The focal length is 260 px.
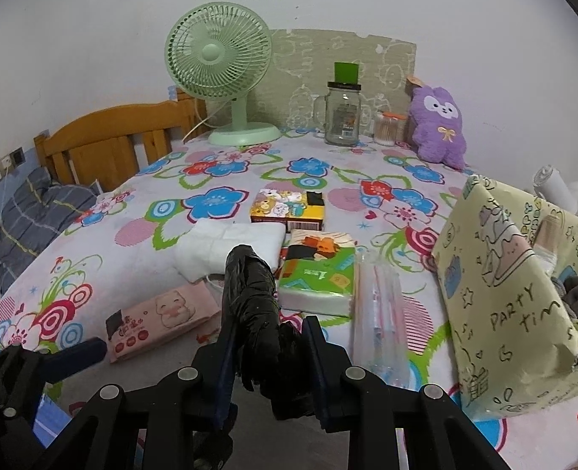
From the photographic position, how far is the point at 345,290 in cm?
17.2

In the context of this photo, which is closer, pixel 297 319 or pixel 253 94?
pixel 297 319

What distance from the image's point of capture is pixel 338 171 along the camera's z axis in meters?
0.404

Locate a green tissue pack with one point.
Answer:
(315,277)

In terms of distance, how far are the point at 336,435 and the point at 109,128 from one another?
39.06 inches

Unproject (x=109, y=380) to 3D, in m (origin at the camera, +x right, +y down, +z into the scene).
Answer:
(-0.120, 0.096, 0.124)

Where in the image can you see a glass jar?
(342, 112)

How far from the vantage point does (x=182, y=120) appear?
651 mm

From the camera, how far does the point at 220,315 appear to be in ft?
0.592

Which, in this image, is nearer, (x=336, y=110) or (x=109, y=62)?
(x=336, y=110)

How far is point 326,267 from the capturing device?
0.190 metres

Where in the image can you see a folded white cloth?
[230,243]

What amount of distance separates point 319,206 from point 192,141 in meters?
0.463

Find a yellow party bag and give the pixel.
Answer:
[518,307]

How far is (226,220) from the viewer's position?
11.16 inches

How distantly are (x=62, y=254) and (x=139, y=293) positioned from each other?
15.9 cm

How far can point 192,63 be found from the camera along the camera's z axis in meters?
0.391

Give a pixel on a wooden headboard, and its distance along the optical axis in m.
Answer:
(112, 137), 0.709 m

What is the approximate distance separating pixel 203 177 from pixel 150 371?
0.311 metres

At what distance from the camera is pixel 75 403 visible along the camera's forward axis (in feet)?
0.335

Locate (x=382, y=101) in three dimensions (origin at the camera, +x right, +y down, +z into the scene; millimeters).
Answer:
(242, -346, 578)

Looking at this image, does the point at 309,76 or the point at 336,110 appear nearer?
the point at 336,110

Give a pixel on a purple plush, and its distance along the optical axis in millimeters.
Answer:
(440, 124), 466 millimeters
